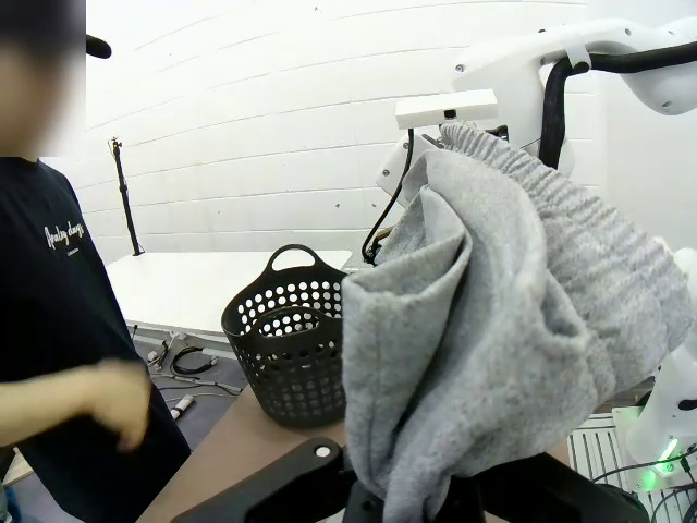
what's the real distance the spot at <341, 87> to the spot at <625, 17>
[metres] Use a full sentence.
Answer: The direct distance between the spot at <341, 87> and the spot at <625, 17> works out to 1.36 meters.
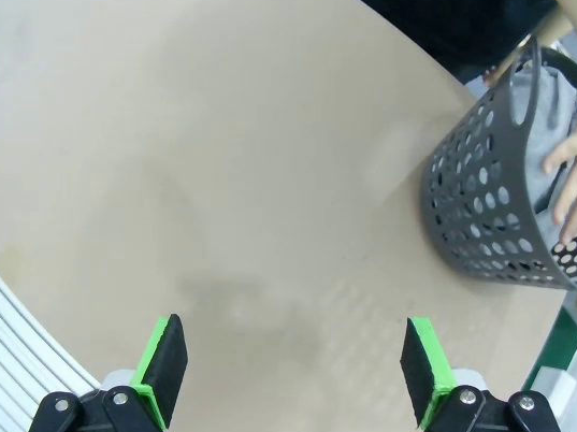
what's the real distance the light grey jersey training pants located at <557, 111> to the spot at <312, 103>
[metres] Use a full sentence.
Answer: The direct distance between the light grey jersey training pants located at <557, 111> and the spot at <312, 103> works out to 0.28 meters.
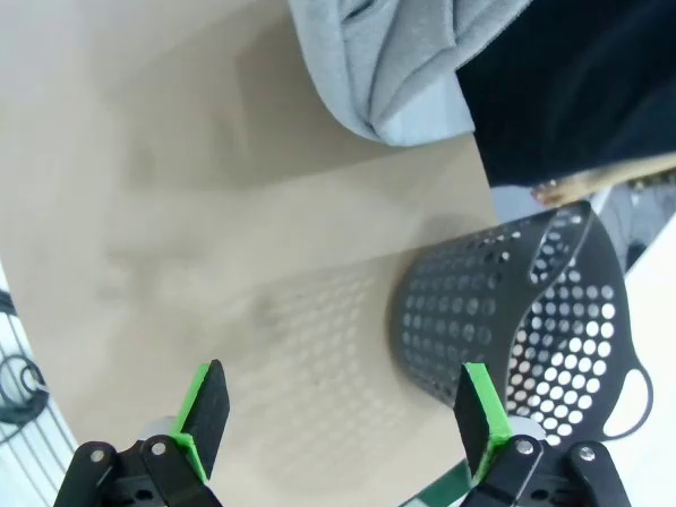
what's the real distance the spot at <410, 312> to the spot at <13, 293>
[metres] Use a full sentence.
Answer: The direct distance between the spot at <410, 312> and the spot at <13, 293> works out to 0.41 meters.
